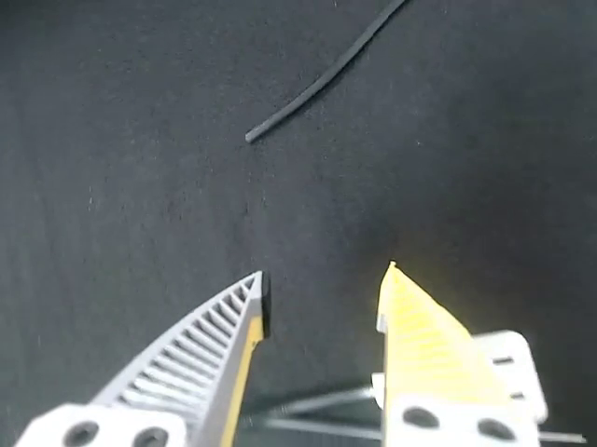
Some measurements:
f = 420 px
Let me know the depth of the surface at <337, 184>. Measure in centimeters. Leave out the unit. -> 19.7
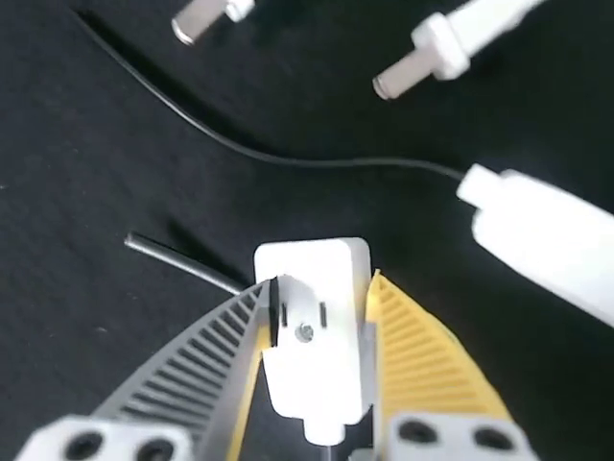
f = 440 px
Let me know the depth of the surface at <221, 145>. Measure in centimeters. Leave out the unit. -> 12.0
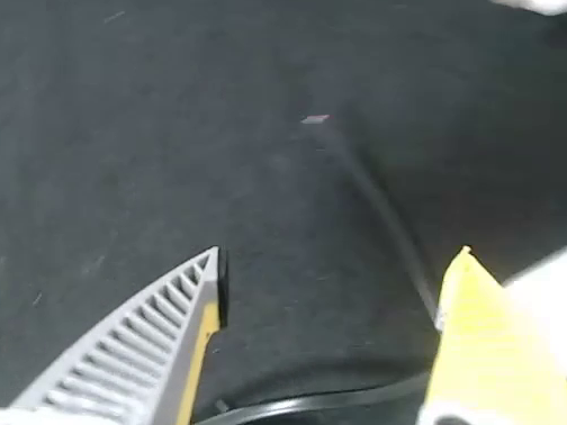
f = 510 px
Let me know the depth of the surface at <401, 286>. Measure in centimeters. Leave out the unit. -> 18.3
